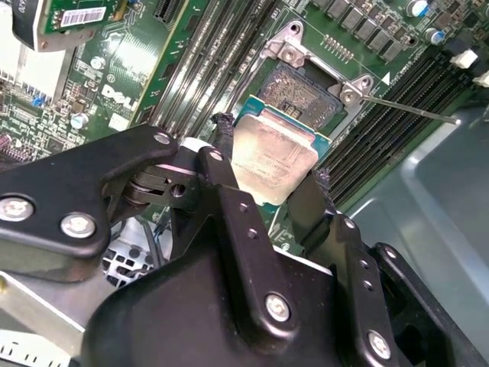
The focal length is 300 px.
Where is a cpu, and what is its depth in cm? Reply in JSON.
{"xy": [272, 164], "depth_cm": 14.7}
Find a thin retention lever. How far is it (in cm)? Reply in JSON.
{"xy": [405, 107], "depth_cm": 15.4}
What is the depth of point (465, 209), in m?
0.165
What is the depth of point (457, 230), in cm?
16.2
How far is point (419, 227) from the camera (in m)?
0.184
